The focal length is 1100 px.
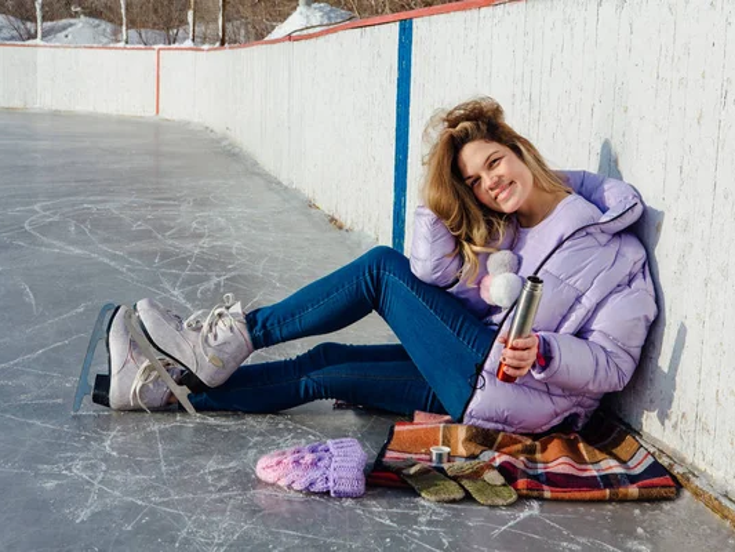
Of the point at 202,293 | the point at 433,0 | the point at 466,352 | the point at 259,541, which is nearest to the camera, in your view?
the point at 259,541

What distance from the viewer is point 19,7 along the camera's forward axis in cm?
4368

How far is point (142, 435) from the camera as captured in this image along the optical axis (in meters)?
3.08

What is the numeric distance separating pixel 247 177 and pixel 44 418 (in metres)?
7.06

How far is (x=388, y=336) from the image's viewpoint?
14.0 ft

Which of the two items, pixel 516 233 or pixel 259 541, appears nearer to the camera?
pixel 259 541

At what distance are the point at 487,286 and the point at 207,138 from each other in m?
12.8

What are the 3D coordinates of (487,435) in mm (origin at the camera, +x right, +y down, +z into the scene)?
(306, 407, 2804)

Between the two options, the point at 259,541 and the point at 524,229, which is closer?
the point at 259,541

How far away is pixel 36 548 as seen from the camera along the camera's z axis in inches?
91.3

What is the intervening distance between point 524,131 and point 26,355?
1924mm

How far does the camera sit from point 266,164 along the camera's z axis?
1076 cm

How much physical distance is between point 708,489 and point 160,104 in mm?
20435

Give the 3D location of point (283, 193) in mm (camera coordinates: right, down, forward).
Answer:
(-675, -659, 8799)

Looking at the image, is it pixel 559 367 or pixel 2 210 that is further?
pixel 2 210

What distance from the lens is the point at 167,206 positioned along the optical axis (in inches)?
312

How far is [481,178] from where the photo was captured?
293cm

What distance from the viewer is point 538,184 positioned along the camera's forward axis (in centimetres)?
293

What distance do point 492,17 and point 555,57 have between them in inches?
32.5

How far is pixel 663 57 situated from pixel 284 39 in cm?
749

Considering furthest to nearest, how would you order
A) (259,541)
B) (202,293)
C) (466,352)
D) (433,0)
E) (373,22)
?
(433,0) → (373,22) → (202,293) → (466,352) → (259,541)

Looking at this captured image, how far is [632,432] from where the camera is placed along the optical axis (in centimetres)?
296

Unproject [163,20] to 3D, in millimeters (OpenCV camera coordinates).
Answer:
(-7491, -9390, 40181)
